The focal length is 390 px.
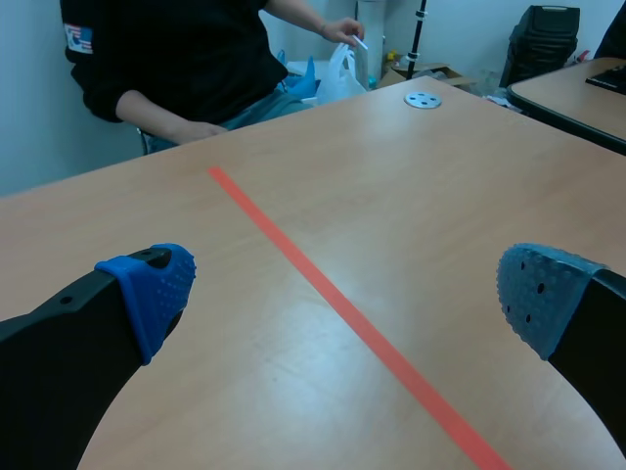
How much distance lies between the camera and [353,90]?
2228 mm

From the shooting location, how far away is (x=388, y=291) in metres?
0.426

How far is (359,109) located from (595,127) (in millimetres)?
444

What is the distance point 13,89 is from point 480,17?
2.763m

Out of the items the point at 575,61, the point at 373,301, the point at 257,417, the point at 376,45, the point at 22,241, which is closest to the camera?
the point at 257,417

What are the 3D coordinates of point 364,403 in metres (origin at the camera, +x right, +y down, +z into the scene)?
(0.041, 0.139, 0.333)

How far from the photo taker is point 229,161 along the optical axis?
0.624 meters

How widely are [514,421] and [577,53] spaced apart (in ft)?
8.197

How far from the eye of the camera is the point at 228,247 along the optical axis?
474mm

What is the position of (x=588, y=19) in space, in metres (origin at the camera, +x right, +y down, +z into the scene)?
(1.434, -1.187, 2.012)

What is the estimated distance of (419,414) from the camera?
0.326 meters

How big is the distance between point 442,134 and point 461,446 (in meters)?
0.547

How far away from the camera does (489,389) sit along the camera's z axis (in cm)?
34.3

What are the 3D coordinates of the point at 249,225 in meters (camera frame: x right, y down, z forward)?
(-0.088, -0.023, 0.505)

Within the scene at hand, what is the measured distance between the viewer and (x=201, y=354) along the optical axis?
36.6 cm

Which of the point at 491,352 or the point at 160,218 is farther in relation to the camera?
the point at 160,218

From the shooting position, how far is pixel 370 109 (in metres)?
0.782

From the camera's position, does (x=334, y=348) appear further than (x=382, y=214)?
No

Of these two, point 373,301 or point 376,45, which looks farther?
point 376,45

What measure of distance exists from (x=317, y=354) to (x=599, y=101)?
850 millimetres

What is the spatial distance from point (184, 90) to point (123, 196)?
481 mm

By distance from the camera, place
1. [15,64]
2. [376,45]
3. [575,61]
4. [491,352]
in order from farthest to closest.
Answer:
[376,45]
[575,61]
[15,64]
[491,352]

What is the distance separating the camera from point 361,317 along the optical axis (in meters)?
0.399
